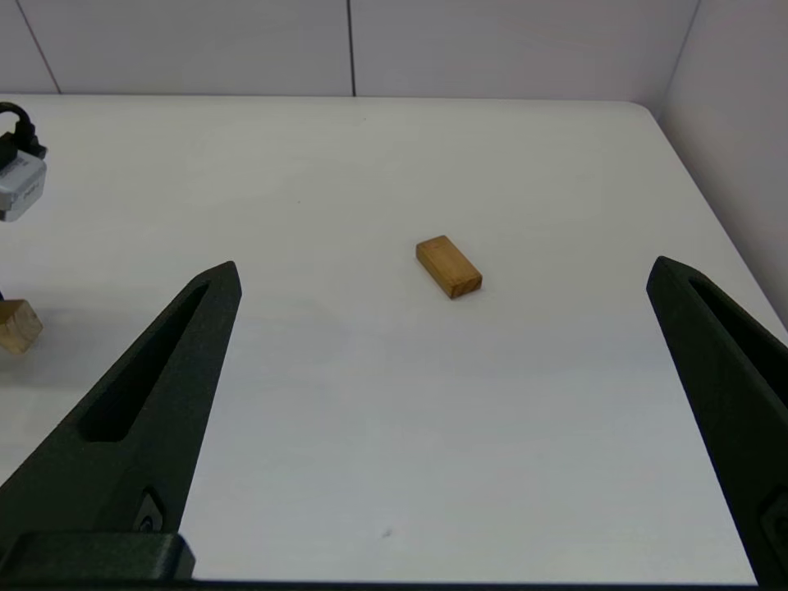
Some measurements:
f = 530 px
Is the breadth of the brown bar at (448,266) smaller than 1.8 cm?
no
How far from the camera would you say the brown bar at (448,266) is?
around 42.9 cm
